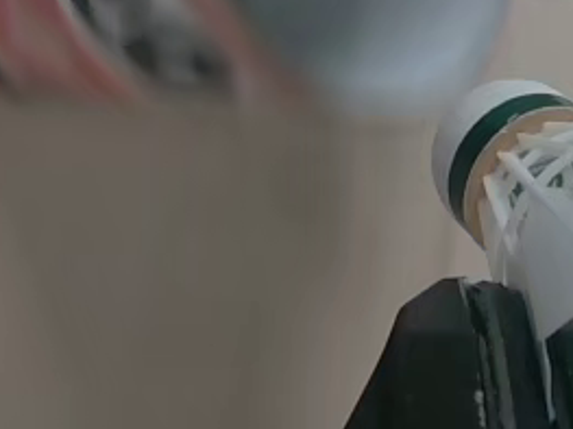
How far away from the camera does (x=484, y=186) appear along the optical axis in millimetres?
105

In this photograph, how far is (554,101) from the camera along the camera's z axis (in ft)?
0.400

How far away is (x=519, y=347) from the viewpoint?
7.2 centimetres

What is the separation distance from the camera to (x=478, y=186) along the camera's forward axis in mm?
108
